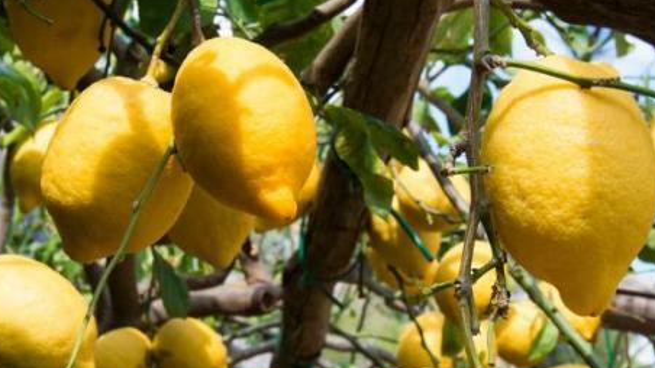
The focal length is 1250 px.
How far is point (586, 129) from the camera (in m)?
0.473
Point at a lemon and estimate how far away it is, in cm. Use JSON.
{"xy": [570, 180], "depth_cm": 46.7}
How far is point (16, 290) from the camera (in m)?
0.651
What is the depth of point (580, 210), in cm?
46.8
